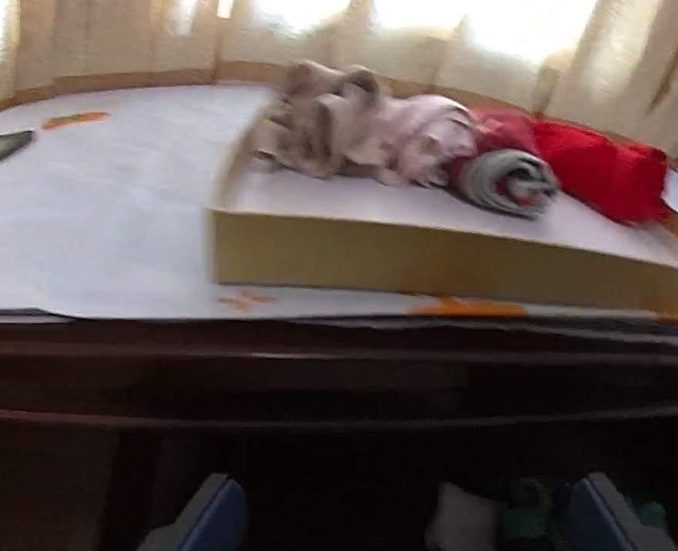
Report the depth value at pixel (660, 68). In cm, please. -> 67.1 cm
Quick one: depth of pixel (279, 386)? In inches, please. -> 6.2 in
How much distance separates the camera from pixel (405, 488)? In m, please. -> 0.267 m
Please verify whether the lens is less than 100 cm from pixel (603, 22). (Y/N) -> Y
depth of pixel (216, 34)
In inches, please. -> 24.7 in
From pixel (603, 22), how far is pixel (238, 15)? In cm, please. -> 59.8 cm
